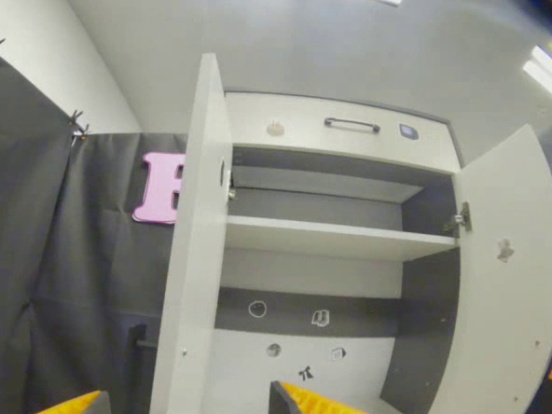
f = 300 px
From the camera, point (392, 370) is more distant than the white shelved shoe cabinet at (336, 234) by 6.5 in.
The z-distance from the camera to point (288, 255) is 30.4 in.
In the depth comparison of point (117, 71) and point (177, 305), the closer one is point (177, 305).
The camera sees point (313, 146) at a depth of 21.5 in.
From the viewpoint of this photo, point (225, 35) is 68.4 in away.
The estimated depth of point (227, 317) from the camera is 27.3 in.
